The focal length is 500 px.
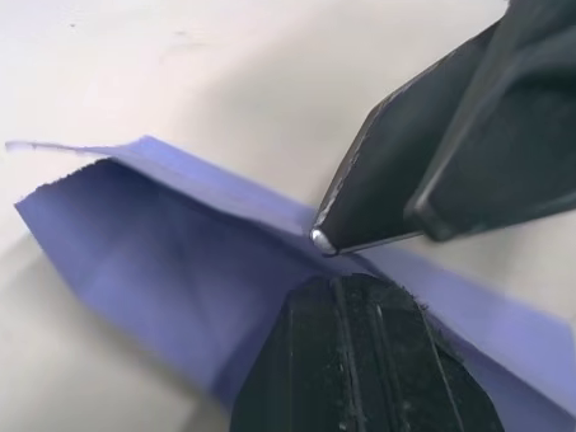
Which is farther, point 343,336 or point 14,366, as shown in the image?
point 14,366

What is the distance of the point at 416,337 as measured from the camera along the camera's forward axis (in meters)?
0.066

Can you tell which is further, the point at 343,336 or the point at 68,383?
the point at 68,383

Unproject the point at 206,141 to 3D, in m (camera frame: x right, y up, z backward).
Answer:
(-0.026, 0.023, -0.160)

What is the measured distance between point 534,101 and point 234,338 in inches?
2.60

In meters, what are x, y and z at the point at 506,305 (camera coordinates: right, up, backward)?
(0.055, -0.022, -0.123)

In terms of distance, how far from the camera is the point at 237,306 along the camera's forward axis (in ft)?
0.334

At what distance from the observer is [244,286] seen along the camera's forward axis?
0.343ft

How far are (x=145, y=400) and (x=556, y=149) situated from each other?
0.083 meters

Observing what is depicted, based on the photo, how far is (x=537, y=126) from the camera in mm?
63

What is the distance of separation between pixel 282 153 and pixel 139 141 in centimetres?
4.4

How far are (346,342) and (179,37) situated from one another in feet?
0.570

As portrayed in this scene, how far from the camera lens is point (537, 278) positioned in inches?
5.39

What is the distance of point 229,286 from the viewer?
104mm

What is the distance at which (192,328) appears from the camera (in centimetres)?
9.8

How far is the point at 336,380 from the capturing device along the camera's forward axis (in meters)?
0.059

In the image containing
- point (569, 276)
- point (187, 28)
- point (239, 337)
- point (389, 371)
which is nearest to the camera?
point (389, 371)

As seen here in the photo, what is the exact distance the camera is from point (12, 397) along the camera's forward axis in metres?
0.095

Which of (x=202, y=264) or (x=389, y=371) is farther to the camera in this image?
(x=202, y=264)

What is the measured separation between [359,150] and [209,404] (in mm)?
58

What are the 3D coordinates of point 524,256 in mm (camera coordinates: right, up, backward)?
(69, -12, -142)

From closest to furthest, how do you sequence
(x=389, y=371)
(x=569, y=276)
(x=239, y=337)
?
(x=389, y=371) → (x=239, y=337) → (x=569, y=276)
